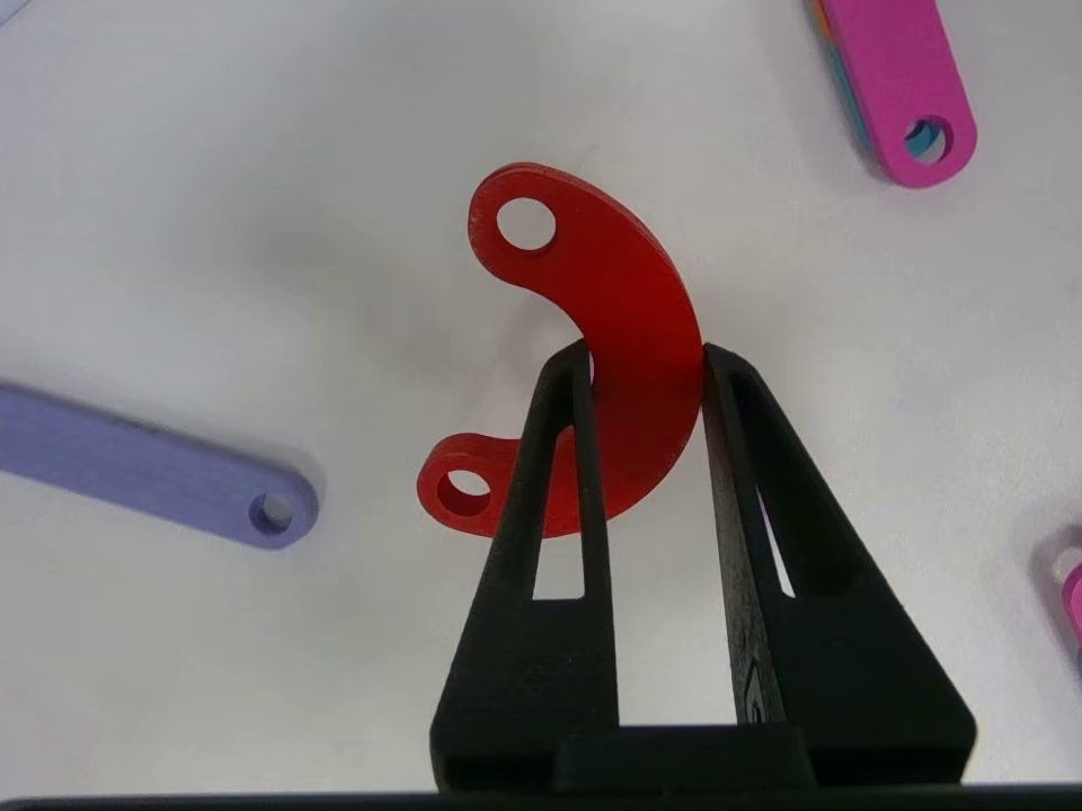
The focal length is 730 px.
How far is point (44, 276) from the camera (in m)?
0.17
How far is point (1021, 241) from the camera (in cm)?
15.8
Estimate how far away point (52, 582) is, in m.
0.18
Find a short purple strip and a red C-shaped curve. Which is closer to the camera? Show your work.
Short purple strip: at (123, 464), depth ≈ 16.8 cm
Red C-shaped curve: at (603, 269), depth ≈ 12.2 cm
Compare the depths: 12.2 < 16.8
Closer: red C-shaped curve
